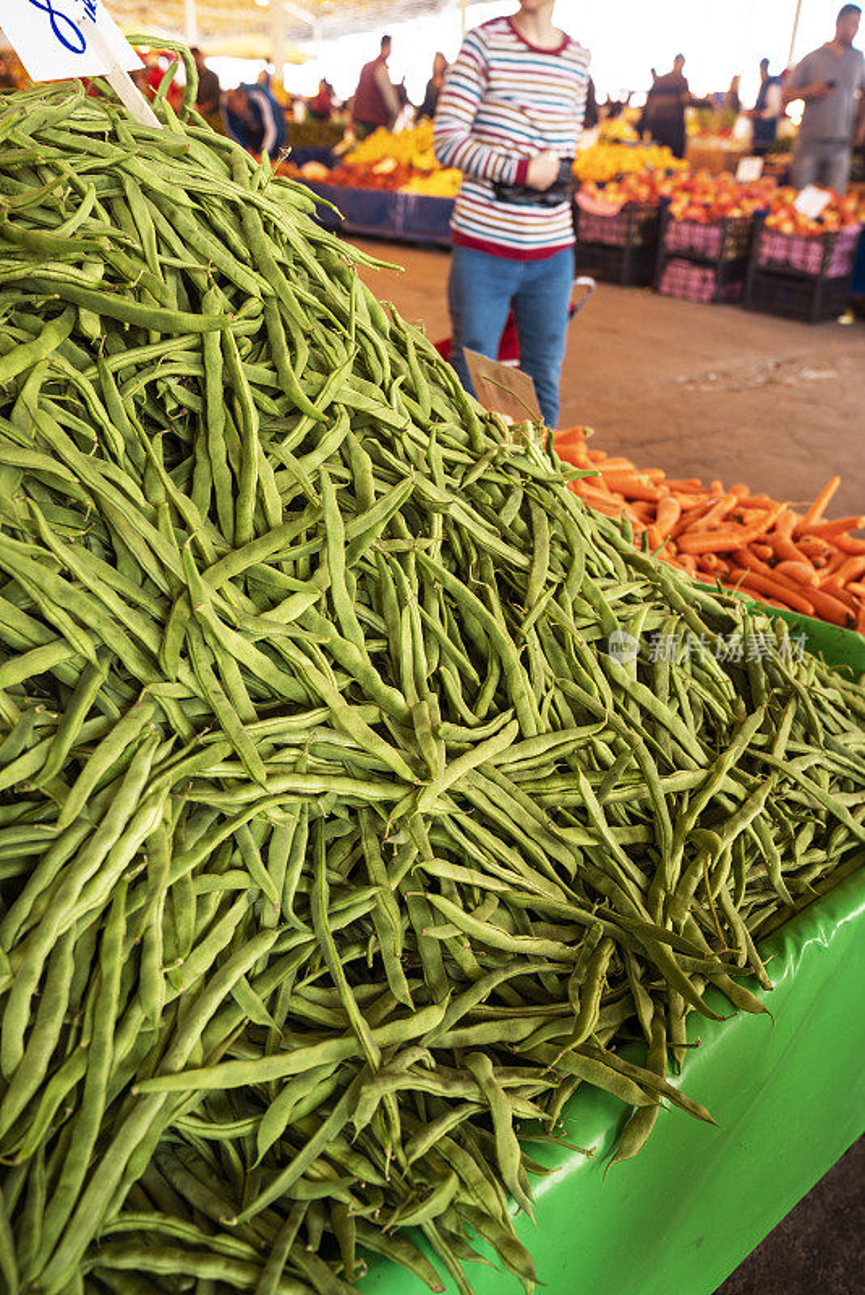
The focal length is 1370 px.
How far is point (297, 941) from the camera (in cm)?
222.8
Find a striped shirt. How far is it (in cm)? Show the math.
Pixel: (506, 135)
Opposite edges: (502, 254), (509, 18)
Size in the image = sqrt((509 - 502)**2 + (254 - 18)**2) = 236 px
True size ~ 64.0 cm
Depth = focal length * true size / size in the image = 1370 * 64.0 / 236 = 371.5 cm
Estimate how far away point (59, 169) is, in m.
2.277
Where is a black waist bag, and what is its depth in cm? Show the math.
Pixel: (540, 195)
Opposite edges: (498, 201), (572, 182)
Size in the image = sqrt((572 - 498)**2 + (201 - 182)**2) = 76 px
True size ~ 21.3 cm
Depth = focal length * true size / size in the image = 1370 * 21.3 / 76 = 384.0 cm
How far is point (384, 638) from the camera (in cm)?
232.0
